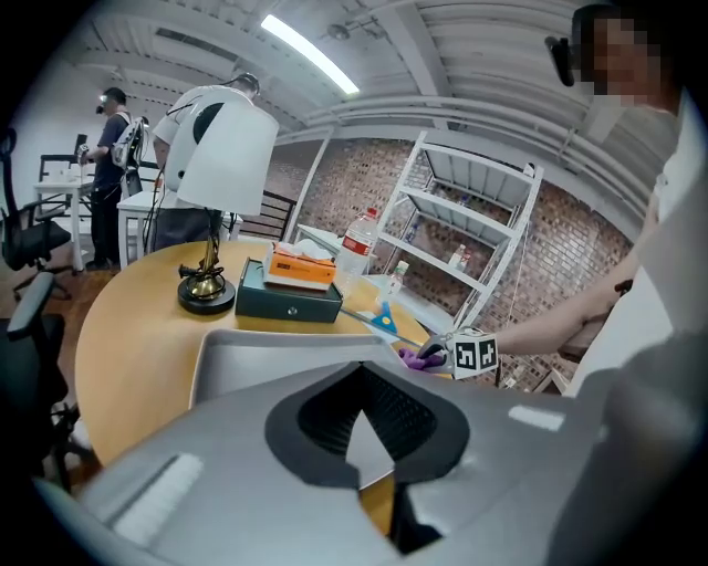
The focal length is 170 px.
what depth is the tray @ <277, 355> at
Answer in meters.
That's 0.262 m.
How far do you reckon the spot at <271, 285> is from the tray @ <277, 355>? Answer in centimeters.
Roughly 15.4 cm.
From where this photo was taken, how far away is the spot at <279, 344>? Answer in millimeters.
Close to 279 mm.
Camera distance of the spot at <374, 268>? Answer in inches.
I'd estimate 81.0 in.
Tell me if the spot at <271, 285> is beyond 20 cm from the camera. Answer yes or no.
yes
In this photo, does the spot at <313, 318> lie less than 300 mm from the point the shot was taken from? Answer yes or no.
no
